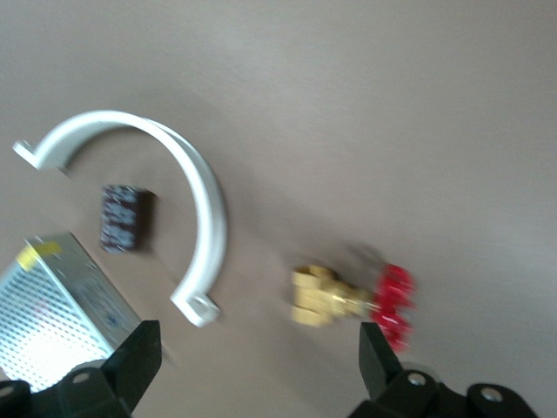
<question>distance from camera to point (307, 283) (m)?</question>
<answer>About 0.215 metres.</answer>
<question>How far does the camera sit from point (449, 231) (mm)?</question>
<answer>Around 214 millimetres.</answer>
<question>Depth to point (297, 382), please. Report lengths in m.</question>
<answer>It's 0.250 metres away.</answer>
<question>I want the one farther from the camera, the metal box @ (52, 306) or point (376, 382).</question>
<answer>The metal box @ (52, 306) is further.</answer>
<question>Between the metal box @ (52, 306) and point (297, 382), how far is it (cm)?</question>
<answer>About 19.1 centimetres, straight-line.</answer>
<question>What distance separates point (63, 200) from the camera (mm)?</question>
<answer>Somewhere near 282 millimetres.</answer>
